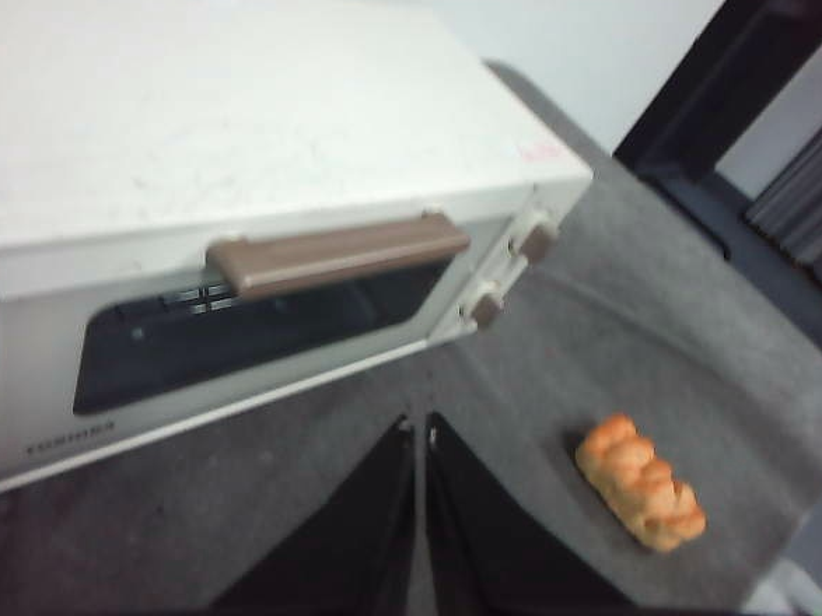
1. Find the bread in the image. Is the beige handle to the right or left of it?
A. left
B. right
A. left
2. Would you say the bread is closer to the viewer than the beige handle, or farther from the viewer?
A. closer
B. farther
B. farther
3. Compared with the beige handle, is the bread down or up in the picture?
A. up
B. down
B. down
